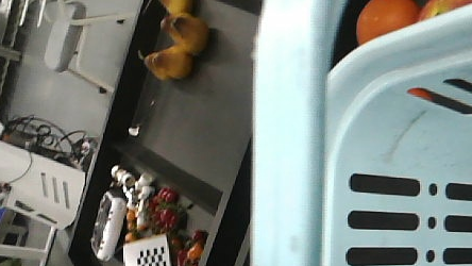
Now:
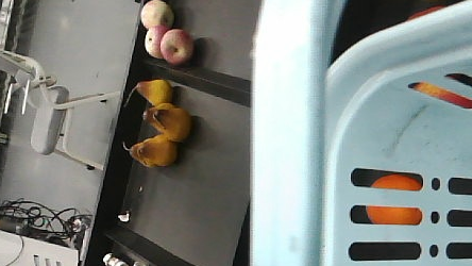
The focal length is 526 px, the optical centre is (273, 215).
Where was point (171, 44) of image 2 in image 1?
out of view
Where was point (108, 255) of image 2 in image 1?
[116, 167]
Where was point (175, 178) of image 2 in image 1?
[188, 92]
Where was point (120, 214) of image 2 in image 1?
[130, 127]
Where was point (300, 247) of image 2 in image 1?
moved
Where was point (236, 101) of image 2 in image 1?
[256, 13]
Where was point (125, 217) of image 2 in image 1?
[135, 131]
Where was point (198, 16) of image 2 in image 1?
out of view
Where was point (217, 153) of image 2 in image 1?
[232, 67]
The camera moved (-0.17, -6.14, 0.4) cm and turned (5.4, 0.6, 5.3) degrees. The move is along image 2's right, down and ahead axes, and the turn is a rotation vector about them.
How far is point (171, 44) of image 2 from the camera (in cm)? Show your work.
In image 1: out of view, so can't triangulate
Depth ≈ 121.7 cm
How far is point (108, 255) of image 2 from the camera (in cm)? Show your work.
In image 1: (116, 167)
Lens distortion: small
Corrected for the turn = (116, 167) rotated by (-5.4, -0.6, -5.3) degrees = (109, 232)
Disparity in y = 232 − 255 = -23 px
Pixels from centre = 232 − 215 = 17 px
Depth = (focal length × move down − pixels from centre × move ahead) ÷ disparity = (526 × (-6.14) − 17 × 0.4) ÷ (-23) = (-3229.64 − 6.8) ÷ (-23) = -3236.44 ÷ (-23) = 140.7 cm
